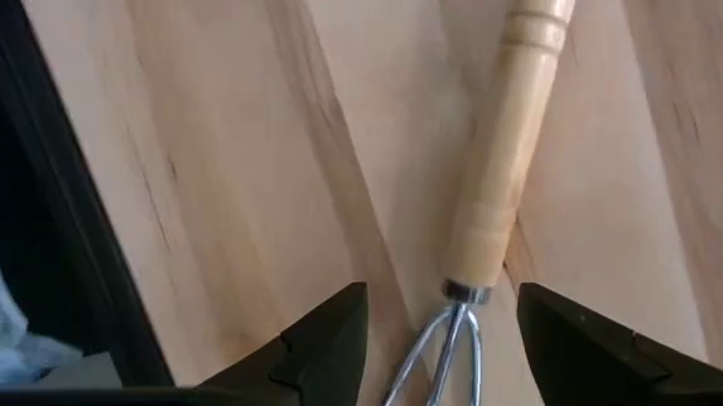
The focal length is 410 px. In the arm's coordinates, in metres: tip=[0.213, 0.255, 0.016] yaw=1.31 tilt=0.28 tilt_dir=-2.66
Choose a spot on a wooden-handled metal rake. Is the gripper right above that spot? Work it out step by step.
Wooden-handled metal rake: at (501, 164)
Going straight down, the gripper lands at: (456, 279)
Gap right in the picture ≈ 0.013 m
Gap up in the picture ≈ 0.034 m
Picture right, in the arm's axes = (cos(yaw), sin(yaw)) = (cos(1.31), sin(1.31)) = (0.258, 0.966)
Picture up, in the arm's axes = (-sin(yaw), cos(yaw)) = (-0.966, 0.258)
Move = gap right · picture right + gap up · picture up = 0.013 · (0.258, 0.966) + 0.034 · (-0.966, 0.258) = (-0.029, 0.021) m
Target = tip + move = (0.213, 0.255) + (-0.029, 0.021) = (0.184, 0.276) m
Distance to move = √((-0.029)² + 0.021²) = 0.036 m
Lined up (within 0.02 m)? 0.036 ≥ 0.02, so no
